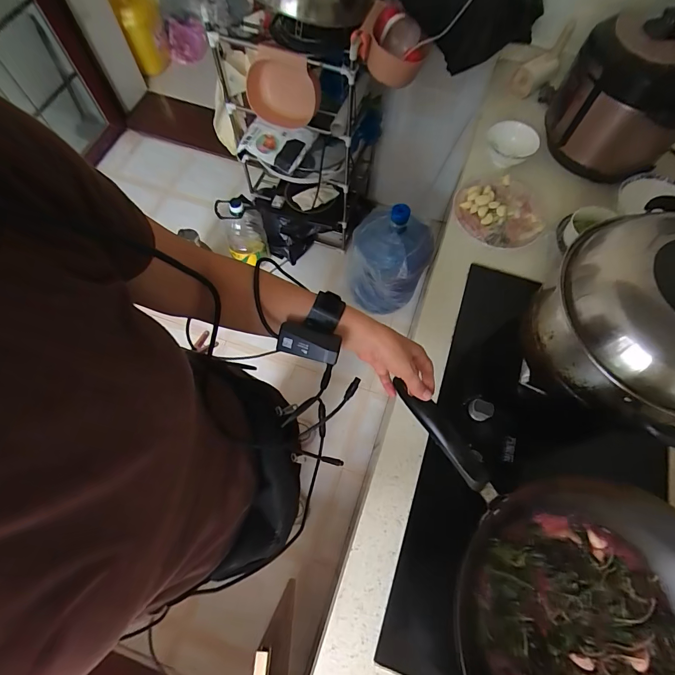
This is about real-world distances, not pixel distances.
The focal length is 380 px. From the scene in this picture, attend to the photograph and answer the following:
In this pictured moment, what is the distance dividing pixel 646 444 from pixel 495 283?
0.401m

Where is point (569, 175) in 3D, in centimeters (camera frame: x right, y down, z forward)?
(58.9, -41.2, 96.1)

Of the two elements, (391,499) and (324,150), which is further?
(324,150)

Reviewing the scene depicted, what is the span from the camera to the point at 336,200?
1.561 m

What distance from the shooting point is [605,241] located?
21.62 inches

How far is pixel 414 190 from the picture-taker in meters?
1.562

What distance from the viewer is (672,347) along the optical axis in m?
0.488

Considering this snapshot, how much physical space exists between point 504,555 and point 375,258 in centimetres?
97.7

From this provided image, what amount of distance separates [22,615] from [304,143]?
4.589ft

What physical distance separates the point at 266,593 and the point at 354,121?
62.13 inches

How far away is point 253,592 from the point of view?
1.178 metres

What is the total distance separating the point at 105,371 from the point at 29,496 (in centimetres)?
6.9

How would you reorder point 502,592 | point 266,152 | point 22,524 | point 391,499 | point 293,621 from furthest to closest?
point 266,152, point 293,621, point 391,499, point 502,592, point 22,524

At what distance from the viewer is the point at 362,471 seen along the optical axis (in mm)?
1326

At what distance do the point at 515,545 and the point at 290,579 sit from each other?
0.884 m

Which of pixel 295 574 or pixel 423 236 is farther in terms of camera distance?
pixel 423 236

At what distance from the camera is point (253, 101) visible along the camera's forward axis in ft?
3.927

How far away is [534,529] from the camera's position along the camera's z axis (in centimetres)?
54.4

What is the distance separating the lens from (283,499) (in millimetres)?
500

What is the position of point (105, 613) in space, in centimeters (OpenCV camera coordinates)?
(-14.0, 16.6, 22.7)

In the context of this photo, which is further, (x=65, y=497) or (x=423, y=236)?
(x=423, y=236)

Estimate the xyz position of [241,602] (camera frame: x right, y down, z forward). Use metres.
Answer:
(-0.297, 0.822, 1.170)

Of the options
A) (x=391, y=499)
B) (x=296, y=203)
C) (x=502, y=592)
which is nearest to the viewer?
(x=502, y=592)
